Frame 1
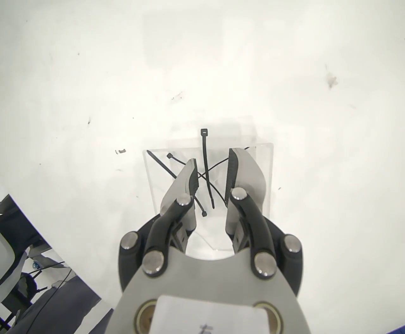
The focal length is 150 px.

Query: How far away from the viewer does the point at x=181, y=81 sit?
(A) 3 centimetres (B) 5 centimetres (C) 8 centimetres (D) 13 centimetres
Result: D
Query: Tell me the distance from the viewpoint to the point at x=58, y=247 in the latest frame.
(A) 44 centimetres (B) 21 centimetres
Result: B
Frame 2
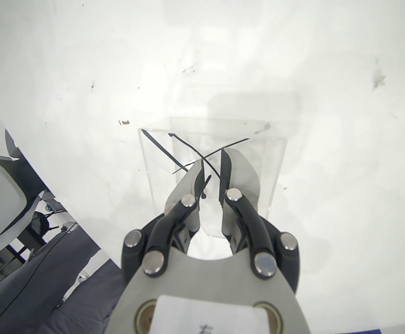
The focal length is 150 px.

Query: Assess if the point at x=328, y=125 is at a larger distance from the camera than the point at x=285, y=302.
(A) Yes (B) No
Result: A
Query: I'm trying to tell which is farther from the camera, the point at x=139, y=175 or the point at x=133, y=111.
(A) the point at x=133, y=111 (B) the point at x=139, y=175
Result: B
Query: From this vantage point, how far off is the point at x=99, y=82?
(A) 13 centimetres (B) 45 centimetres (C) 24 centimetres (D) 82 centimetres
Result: A
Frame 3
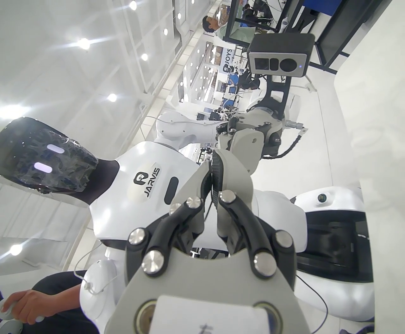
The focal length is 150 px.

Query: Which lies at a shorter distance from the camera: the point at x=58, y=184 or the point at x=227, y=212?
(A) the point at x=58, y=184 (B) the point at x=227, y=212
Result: B
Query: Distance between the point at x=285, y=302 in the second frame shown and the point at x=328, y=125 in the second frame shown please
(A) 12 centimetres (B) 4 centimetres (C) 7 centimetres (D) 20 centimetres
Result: A
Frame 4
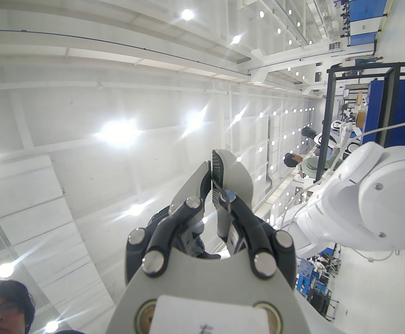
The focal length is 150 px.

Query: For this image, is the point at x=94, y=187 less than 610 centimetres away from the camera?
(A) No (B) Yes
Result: B
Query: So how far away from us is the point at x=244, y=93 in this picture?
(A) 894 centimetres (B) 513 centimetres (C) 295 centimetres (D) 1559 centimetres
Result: B
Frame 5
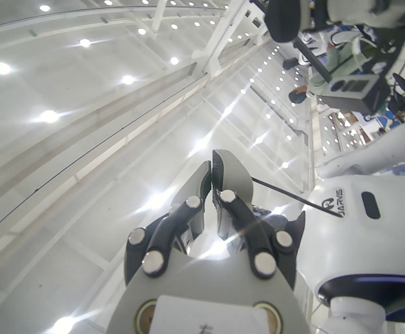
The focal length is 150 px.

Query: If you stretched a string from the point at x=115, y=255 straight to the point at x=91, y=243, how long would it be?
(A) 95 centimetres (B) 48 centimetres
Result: B
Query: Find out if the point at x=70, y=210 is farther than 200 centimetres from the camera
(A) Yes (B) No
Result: A
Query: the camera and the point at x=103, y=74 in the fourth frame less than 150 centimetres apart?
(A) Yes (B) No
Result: B
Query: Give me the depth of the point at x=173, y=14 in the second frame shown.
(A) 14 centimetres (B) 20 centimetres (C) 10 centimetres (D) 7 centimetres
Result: C
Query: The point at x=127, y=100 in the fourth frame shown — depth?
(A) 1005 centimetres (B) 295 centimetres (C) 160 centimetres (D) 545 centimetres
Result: B
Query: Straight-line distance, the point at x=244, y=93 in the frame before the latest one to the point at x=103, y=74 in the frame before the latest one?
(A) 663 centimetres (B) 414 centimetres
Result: B
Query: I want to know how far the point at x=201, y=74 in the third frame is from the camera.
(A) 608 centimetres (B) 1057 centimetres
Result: A
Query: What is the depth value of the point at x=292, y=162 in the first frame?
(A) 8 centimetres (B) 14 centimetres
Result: B
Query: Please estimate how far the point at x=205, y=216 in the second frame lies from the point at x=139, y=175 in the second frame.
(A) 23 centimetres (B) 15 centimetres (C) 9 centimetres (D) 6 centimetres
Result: C
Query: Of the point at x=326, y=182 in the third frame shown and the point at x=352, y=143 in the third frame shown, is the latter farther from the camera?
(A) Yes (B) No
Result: B
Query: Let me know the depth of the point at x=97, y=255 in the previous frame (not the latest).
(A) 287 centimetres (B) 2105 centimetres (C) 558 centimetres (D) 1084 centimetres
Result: A
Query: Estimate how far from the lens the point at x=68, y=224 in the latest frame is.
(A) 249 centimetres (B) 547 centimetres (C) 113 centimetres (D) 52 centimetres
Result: A
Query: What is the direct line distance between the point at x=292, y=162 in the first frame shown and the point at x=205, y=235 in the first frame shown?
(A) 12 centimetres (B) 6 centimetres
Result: A
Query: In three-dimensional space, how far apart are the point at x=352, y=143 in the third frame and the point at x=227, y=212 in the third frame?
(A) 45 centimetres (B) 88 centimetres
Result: A
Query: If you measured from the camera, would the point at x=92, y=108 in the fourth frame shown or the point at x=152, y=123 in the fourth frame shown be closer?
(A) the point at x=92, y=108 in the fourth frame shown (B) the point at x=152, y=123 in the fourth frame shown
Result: A
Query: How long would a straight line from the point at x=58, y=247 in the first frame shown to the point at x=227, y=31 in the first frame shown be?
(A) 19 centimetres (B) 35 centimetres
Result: B
